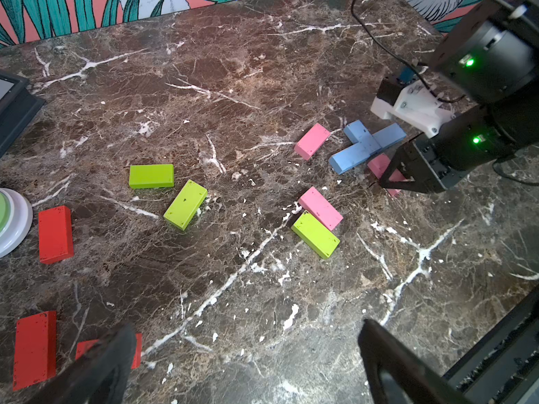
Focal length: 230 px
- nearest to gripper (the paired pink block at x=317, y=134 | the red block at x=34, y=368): the red block
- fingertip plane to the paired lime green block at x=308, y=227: 0.204 m
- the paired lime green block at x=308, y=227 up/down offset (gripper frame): down by 0.085 m
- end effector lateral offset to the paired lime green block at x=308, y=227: right by 0.085 m
